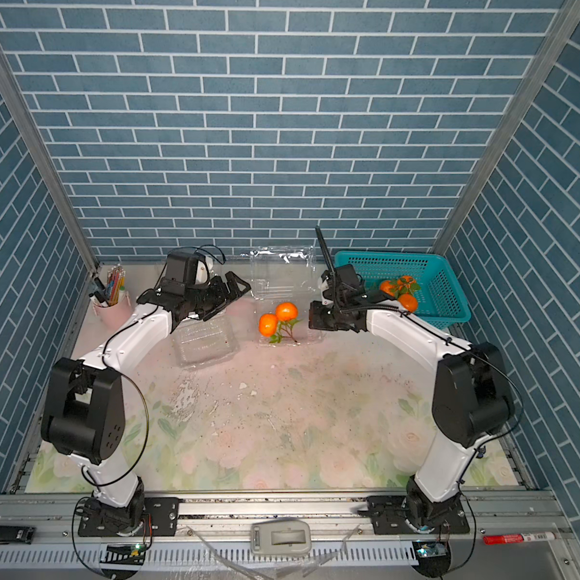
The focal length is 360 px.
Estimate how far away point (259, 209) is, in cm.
109.9
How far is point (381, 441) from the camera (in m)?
0.860
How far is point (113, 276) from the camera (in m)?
0.978
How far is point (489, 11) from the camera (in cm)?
73.3
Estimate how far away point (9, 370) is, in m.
0.836
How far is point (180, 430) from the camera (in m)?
0.872
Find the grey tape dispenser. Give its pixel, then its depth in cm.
(272, 537), 70.5 cm
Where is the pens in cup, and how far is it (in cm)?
(107, 294), 100.1 cm
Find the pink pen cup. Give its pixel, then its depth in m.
(109, 315), 1.009 m
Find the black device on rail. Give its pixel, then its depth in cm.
(21, 534), 70.4 cm
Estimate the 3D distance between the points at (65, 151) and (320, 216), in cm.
74.7
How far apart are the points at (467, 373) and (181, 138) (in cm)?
83.2
